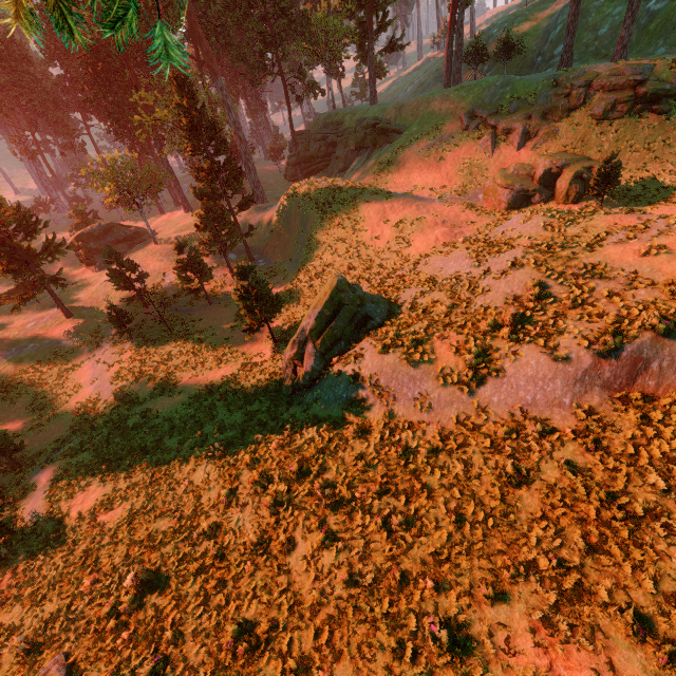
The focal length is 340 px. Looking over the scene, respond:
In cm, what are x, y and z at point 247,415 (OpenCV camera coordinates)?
(-436, 375, 1631)

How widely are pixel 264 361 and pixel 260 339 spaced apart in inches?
148

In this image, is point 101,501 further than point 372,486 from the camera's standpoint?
Yes

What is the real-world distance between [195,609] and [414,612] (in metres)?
6.37

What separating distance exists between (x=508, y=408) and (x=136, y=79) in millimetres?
57444

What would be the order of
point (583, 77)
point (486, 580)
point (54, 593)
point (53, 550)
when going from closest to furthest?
point (486, 580) < point (54, 593) < point (53, 550) < point (583, 77)

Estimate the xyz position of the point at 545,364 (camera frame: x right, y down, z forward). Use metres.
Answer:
(6.20, 0.80, 10.09)

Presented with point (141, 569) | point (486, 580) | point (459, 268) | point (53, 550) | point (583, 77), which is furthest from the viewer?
point (583, 77)

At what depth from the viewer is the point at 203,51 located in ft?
116

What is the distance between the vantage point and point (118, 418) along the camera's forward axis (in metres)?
20.4

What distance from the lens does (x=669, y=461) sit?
768 centimetres

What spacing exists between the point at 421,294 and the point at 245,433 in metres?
10.5

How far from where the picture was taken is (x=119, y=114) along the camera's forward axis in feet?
161

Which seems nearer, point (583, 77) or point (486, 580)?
point (486, 580)

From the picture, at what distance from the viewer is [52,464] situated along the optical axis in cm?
1839

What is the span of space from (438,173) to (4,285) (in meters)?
55.6

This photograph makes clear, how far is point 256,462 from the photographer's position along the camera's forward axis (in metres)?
12.8

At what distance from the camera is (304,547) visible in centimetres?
959

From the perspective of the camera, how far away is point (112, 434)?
18938 mm

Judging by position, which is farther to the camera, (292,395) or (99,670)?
(292,395)

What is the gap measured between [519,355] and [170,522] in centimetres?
1373

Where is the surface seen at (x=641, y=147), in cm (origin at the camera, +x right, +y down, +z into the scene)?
(2172, -1363, 2417)

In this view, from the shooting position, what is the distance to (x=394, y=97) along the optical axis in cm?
7138
